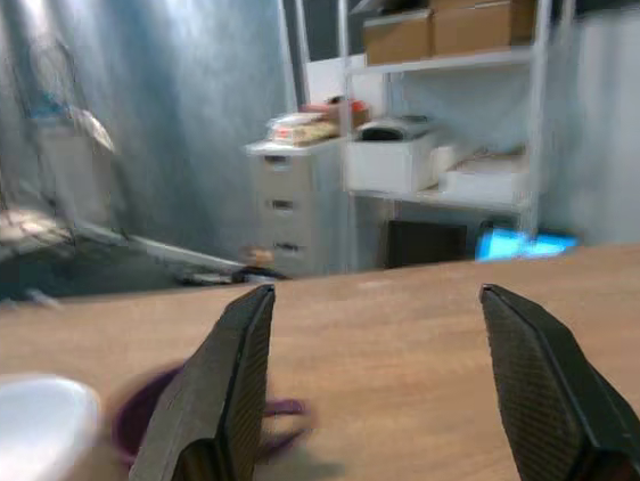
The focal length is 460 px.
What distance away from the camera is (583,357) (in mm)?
74

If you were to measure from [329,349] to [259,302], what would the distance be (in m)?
0.354

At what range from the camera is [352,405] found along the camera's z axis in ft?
1.155

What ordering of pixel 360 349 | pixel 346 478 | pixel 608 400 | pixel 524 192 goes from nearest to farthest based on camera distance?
pixel 608 400 < pixel 346 478 < pixel 360 349 < pixel 524 192

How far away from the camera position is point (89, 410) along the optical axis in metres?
0.318

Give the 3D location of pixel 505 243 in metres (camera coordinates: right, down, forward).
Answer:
(0.495, 0.007, 1.215)

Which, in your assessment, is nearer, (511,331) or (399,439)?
(511,331)

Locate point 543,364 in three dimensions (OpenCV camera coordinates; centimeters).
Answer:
(3.7, 2.0, 7.5)

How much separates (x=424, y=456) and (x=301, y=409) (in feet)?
0.283

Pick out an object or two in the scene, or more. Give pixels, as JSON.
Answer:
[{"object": "grey drawer cabinet", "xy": [295, 201]}]

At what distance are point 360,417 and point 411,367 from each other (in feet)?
0.249

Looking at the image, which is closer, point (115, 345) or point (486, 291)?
point (486, 291)

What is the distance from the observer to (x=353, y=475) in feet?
0.941

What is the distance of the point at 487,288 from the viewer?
0.365 feet

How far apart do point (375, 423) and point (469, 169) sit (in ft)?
2.985

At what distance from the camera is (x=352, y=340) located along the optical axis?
44.7cm

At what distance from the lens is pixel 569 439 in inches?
2.67

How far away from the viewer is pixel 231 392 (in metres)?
0.072
